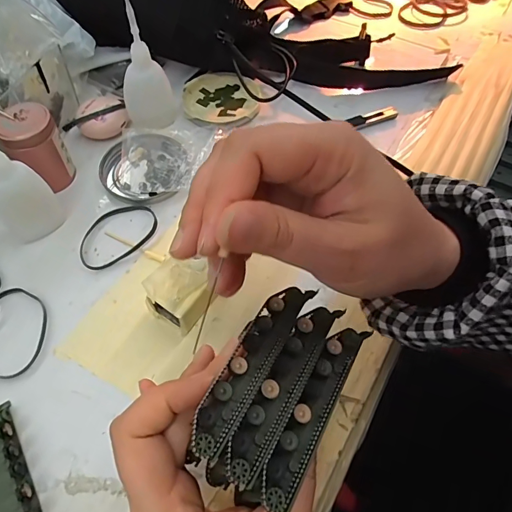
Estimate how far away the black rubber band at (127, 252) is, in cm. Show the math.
Endpoints: (79, 256), (154, 213)
Actual span ≈ 7.2 cm
Span in pixels = sqrt((154 - 79)^2 + (256 - 213)^2) = 86 px
Focal length ≈ 400 px
Depth = focal length * actual span / span in pixels = 400 * 7.2 / 86 = 33.5 cm
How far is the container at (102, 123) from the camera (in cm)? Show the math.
Endpoints: (75, 116), (128, 116)
Actual span ≈ 5.1 cm
Span in pixels = 128 - 75 = 53 px
Depth = focal length * actual span / span in pixels = 400 * 5.1 / 53 = 38.5 cm
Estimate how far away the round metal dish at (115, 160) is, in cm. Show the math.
Endpoints: (108, 149), (164, 200)
Actual span ≈ 6.8 cm
Span in pixels = sqrt((164 - 108)^2 + (200 - 149)^2) = 76 px
Depth = focal length * actual span / span in pixels = 400 * 6.8 / 76 = 35.8 cm
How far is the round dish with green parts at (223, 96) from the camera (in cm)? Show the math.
Endpoints: (183, 87), (266, 96)
Actual span ≈ 8.5 cm
Span in pixels = sqrt((266 - 183)^2 + (96 - 87)^2) = 83 px
Depth = focal length * actual span / span in pixels = 400 * 8.5 / 83 = 41.0 cm
